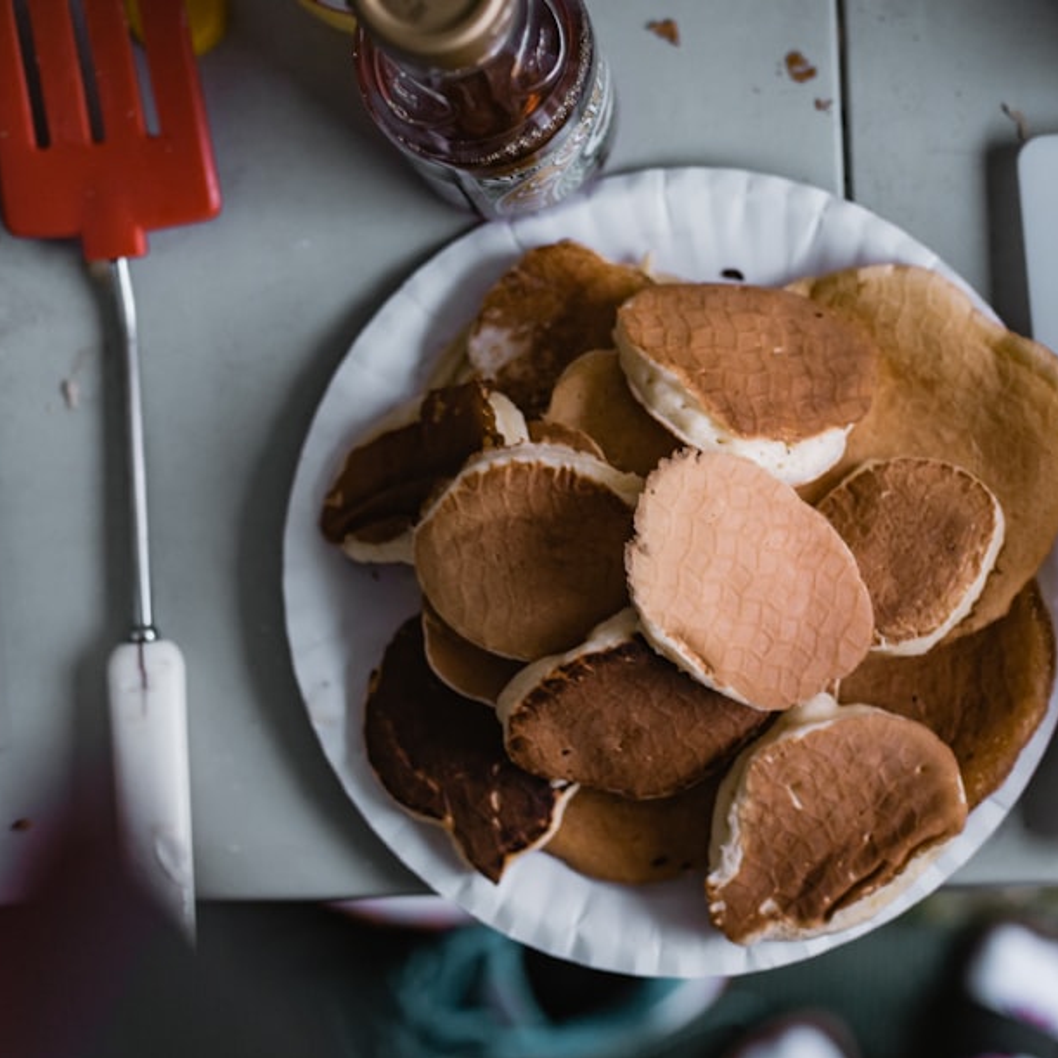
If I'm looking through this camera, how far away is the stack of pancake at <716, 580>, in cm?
about 46.2 cm
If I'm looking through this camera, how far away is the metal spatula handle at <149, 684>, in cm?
about 52.9 cm
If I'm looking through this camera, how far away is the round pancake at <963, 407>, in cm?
about 49.9 cm
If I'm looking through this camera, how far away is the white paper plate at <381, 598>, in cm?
about 52.5 cm
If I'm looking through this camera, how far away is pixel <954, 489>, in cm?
about 48.2 cm
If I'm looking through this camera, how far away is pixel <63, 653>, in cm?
about 54.7 cm
